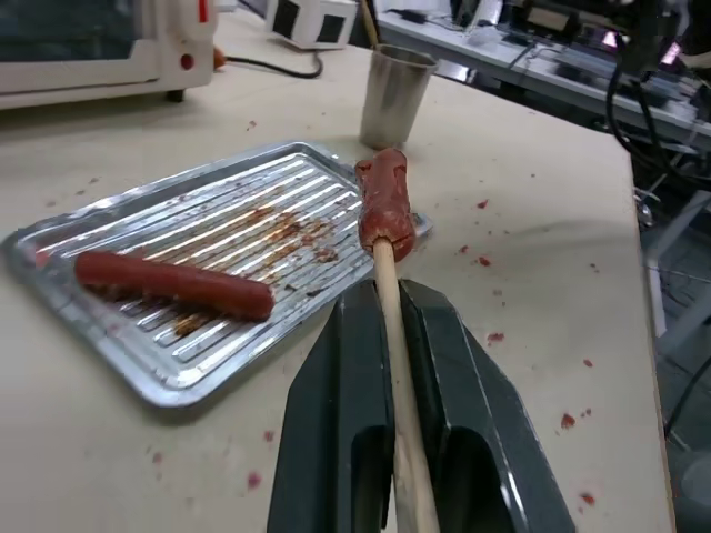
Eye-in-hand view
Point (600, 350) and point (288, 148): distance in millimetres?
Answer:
~272 millimeters
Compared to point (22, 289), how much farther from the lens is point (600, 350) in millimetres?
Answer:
~62 millimeters
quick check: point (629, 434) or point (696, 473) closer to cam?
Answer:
point (629, 434)
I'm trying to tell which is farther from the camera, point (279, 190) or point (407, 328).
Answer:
point (279, 190)
